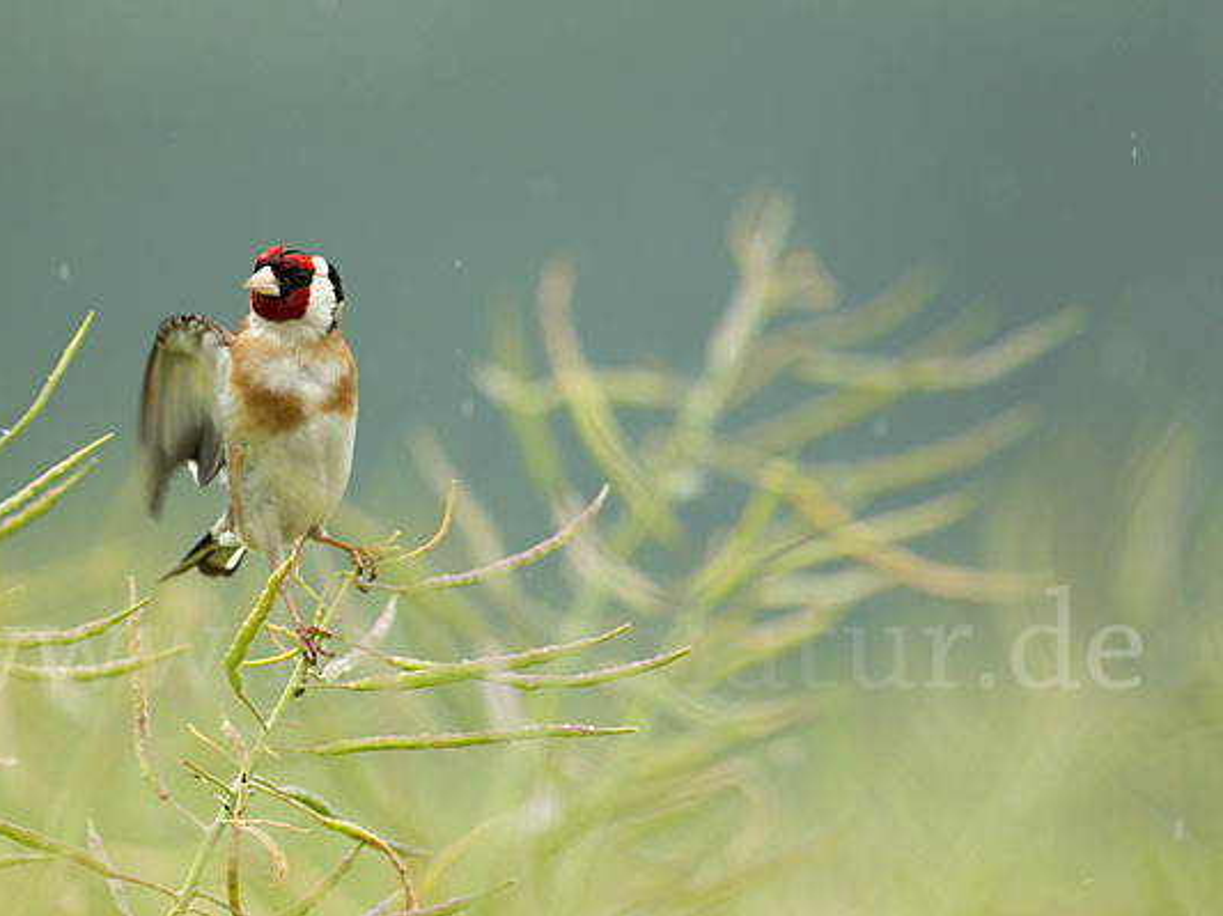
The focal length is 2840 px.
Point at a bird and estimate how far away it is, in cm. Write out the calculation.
Position in the image: (258, 416)
Endpoints: (267, 251), (308, 655)
Size in pixels = sqrt((308 - 267)^2 + (655 - 251)^2) = 406 px
Actual size: about 12.0 cm
Distance = focal length * actual size / size in pixels = 2840 * 12.0 / 406 = 83.9 cm
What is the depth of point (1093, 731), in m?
0.942
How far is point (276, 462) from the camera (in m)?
0.819
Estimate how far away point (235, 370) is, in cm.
84.9
